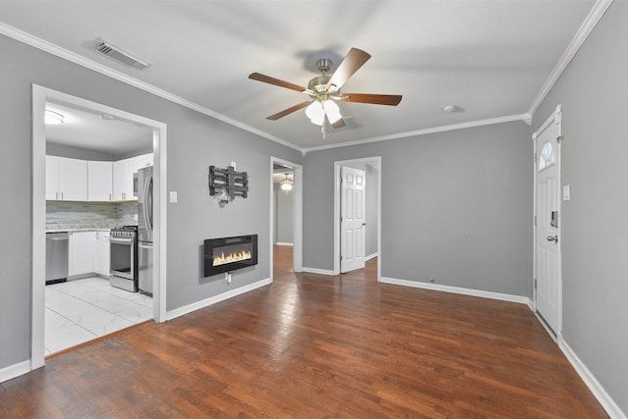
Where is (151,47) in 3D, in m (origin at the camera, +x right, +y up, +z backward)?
(-1.35, 1.34, -2.20)

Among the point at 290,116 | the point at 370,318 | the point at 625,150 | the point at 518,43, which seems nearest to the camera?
the point at 625,150

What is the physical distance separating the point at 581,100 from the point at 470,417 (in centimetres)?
245

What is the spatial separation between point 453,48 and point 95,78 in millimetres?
3179

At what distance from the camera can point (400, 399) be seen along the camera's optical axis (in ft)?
5.73

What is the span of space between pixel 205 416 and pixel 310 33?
268 centimetres

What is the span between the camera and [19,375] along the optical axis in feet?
6.52

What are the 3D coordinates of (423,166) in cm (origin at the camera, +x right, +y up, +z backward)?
(179, 71, -438)

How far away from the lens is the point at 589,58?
76.8 inches

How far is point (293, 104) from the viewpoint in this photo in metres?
3.29

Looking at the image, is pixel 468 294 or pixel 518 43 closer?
pixel 518 43

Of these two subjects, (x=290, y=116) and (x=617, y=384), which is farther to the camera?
(x=290, y=116)

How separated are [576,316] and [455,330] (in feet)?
3.23

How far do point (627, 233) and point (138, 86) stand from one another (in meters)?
4.07

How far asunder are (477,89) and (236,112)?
293 centimetres

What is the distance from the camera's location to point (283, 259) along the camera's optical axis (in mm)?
7111

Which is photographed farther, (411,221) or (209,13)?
(411,221)

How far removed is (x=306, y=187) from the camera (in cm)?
548

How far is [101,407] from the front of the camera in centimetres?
168

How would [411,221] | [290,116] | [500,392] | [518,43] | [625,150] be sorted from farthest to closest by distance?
[411,221] > [290,116] > [518,43] > [500,392] > [625,150]

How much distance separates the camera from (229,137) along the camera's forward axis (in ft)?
12.7

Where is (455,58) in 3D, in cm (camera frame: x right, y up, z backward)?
(124, 133, -234)

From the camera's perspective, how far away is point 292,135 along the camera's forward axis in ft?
15.1
